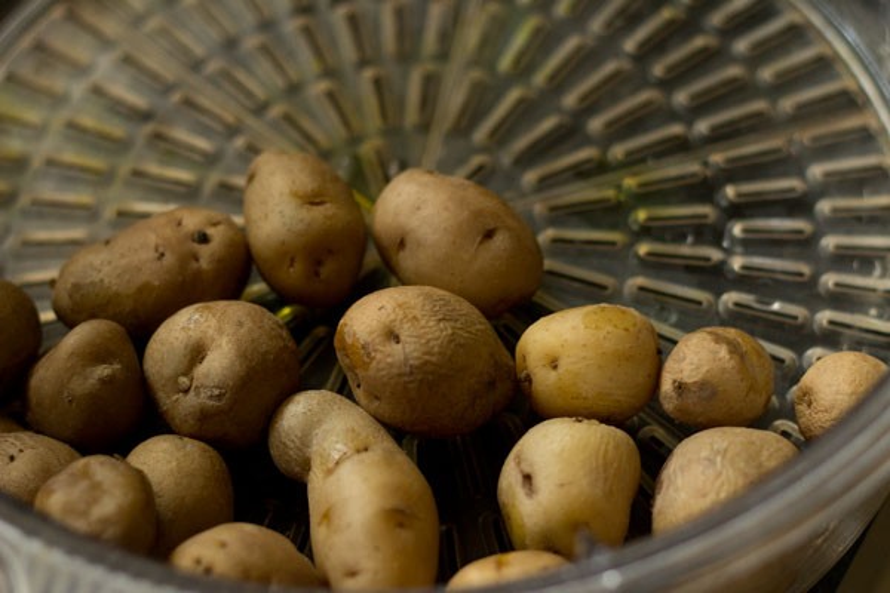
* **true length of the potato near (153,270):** 0.062 metres
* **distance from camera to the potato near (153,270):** 0.532 metres
